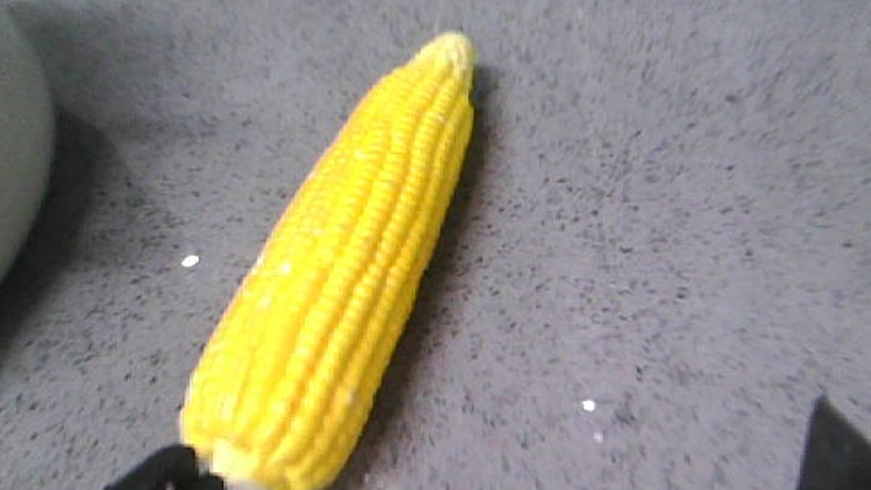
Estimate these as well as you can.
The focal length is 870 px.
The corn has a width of 1.9 inches.
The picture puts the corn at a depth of 9.5 inches.
